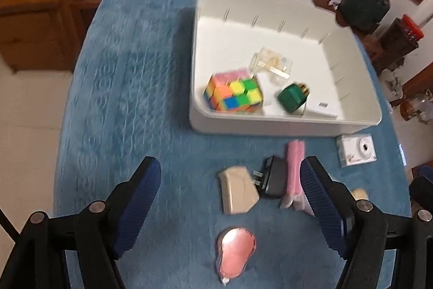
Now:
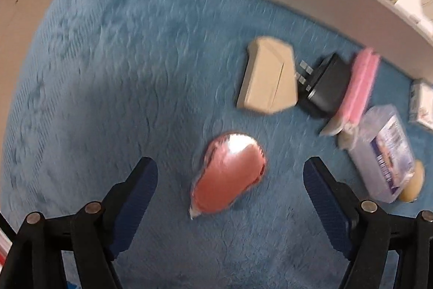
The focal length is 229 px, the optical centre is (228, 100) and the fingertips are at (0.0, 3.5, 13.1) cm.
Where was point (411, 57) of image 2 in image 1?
[329, 129]
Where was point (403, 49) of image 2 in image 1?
[321, 129]
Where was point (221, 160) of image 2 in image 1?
[228, 245]
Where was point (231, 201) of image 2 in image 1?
[243, 266]
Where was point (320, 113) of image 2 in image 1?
[276, 197]
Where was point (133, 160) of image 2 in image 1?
[174, 265]
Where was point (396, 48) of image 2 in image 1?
[316, 130]
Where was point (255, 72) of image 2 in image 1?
[229, 192]
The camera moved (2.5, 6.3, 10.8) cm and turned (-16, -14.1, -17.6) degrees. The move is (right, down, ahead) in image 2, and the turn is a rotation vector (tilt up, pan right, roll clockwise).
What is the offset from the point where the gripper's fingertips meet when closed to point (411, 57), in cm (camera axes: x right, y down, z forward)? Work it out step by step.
In image 1: (329, 129)
Lens distortion: too large to triangulate
Depth: about 18.5 cm
Right of the camera: about 19.7 cm
Down from the camera: about -4.7 cm
From the fingertips = (right, down, depth) - fingertips = (19.7, -4.7, 18.5) - (0.0, 3.5, 13.1) = (19.7, -8.2, 5.4) cm
Between the fingers? no
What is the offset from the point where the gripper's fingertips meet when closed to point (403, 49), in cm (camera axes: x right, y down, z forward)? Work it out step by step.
In image 1: (321, 129)
Lens distortion: too large to triangulate
Depth: about 18.3 cm
Right of the camera: about 18.2 cm
Down from the camera: about -5.3 cm
From the fingertips = (right, down, depth) - fingertips = (18.2, -5.3, 18.3) - (0.0, 3.5, 13.1) = (18.2, -8.8, 5.2) cm
Between the fingers? no
